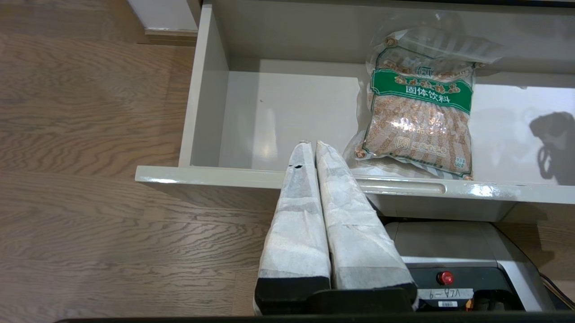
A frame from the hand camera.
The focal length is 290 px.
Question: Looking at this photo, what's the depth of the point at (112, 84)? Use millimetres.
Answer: around 1026 millimetres

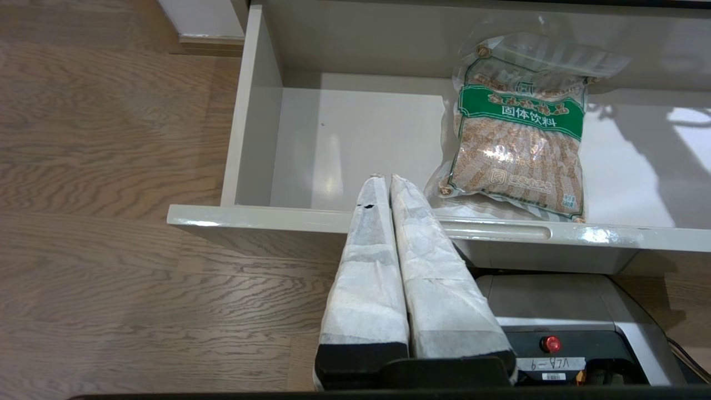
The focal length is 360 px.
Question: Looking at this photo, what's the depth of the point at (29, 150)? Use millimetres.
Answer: around 980 millimetres

